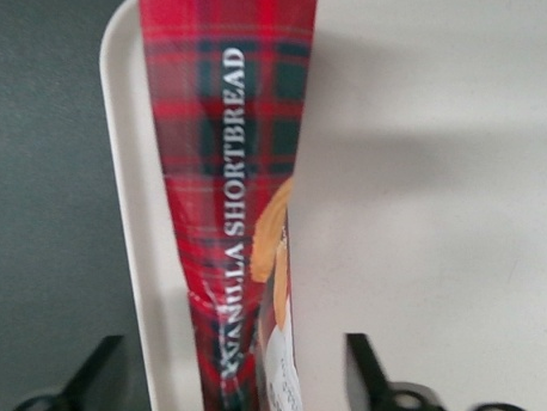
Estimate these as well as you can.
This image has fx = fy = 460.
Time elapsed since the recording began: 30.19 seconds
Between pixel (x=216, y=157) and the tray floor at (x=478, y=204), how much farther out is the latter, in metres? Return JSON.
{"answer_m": 0.125}
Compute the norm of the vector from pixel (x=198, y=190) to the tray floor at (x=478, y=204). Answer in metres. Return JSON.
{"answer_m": 0.170}
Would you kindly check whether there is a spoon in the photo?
No, there is no spoon in view.
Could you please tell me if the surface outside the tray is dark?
Yes, the surface outside the tray is dark grey.
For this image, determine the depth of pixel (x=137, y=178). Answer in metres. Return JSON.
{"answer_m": 0.204}
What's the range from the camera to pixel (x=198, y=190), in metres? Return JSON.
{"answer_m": 0.106}
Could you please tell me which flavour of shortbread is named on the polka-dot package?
Vanilla, but the package is tartan.
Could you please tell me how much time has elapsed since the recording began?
30.19 seconds
